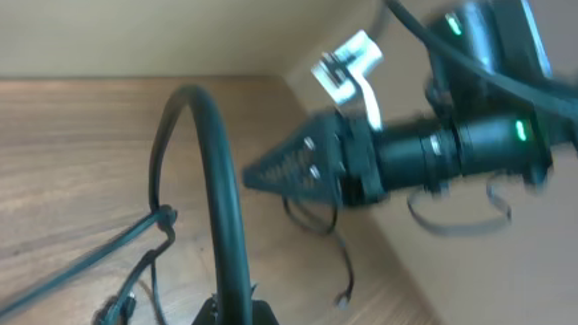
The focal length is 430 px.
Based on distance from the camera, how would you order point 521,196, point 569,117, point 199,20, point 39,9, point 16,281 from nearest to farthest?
point 569,117 < point 16,281 < point 39,9 < point 199,20 < point 521,196

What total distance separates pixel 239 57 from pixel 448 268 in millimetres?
580

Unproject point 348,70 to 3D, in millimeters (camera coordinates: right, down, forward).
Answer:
(46, -73, 352)

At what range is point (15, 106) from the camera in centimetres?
50.4

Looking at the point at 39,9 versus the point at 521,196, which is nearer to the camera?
the point at 39,9

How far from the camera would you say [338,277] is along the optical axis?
754 millimetres

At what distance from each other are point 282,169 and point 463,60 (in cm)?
14.7

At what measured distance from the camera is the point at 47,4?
46.1cm

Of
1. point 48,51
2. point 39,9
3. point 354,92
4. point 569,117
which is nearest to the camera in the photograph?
point 569,117

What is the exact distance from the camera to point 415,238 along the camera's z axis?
0.909m

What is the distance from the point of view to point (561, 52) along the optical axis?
2.432 ft

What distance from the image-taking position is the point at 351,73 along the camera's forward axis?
0.352 m

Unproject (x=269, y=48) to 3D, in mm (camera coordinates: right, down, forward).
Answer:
(-42, -225, 856)

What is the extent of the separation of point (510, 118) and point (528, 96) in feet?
0.066

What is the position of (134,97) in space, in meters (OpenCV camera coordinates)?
(-0.243, -0.102, 0.656)

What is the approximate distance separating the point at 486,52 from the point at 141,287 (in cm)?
42.4

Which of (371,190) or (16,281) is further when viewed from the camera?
(16,281)

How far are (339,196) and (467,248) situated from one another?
644mm

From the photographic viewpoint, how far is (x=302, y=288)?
2.231ft

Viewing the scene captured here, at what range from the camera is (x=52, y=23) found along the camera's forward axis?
489 millimetres

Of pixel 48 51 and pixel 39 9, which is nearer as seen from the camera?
pixel 39 9

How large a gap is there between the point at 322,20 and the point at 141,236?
1.883 feet

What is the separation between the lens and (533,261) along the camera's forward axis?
0.795 metres
